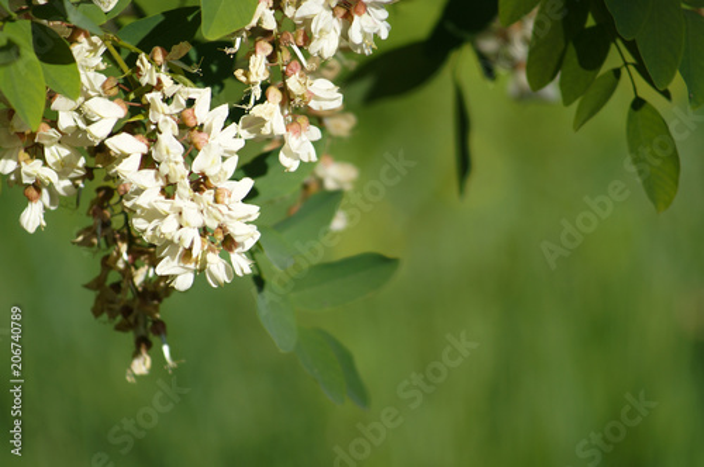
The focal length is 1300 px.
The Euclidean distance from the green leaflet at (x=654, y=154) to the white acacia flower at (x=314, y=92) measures 0.136 m.
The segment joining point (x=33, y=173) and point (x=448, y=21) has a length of 0.265 m.
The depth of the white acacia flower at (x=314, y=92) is 0.427 m.
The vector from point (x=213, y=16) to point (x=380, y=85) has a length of 0.269 m.
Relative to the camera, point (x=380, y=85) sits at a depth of 0.672 m.
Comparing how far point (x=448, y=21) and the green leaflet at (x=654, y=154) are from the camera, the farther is point (x=448, y=21).
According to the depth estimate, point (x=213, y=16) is 0.409 m from the camera.
